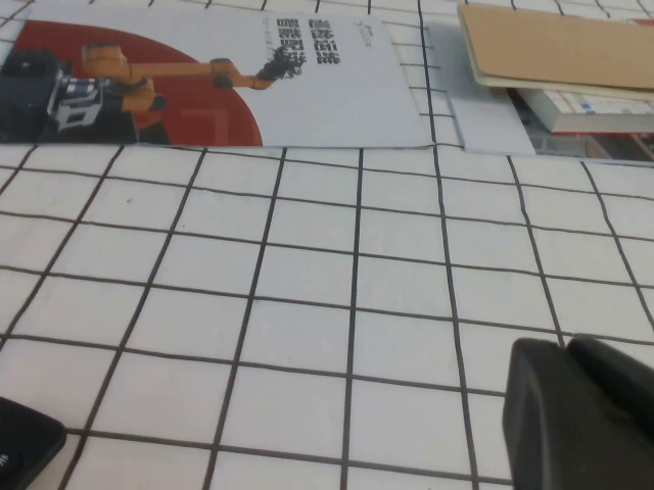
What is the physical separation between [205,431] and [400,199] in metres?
0.176

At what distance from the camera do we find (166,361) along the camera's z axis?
0.836 feet

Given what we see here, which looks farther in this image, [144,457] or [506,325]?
[506,325]

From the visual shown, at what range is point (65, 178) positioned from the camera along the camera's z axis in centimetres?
34.0

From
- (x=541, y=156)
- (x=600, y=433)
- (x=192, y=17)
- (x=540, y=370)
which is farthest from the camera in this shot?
(x=192, y=17)

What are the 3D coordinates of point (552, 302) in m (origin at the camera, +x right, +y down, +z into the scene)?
(0.107, 0.025, 0.301)

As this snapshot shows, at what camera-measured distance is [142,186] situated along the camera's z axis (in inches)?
13.41

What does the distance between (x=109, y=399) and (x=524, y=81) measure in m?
0.336

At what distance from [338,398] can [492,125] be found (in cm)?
25.0

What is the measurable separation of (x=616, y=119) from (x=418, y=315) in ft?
0.763

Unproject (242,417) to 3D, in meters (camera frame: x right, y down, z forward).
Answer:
(-0.033, 0.064, 0.239)

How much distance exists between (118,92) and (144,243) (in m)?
0.152

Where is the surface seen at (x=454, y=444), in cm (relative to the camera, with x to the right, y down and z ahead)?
(4.8, 7.4, 23.8)

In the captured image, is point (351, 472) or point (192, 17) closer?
point (351, 472)

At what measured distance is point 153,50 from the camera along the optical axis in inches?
18.15

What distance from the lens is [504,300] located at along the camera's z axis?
29.9 cm

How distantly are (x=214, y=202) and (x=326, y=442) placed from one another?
0.505 ft

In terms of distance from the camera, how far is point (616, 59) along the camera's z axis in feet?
1.517

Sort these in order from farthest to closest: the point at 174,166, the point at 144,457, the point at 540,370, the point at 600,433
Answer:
the point at 174,166 → the point at 144,457 → the point at 540,370 → the point at 600,433

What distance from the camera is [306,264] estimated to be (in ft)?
1.001

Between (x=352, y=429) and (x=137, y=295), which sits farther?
(x=137, y=295)

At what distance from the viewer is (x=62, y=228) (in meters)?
0.309

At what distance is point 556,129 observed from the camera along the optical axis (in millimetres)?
417
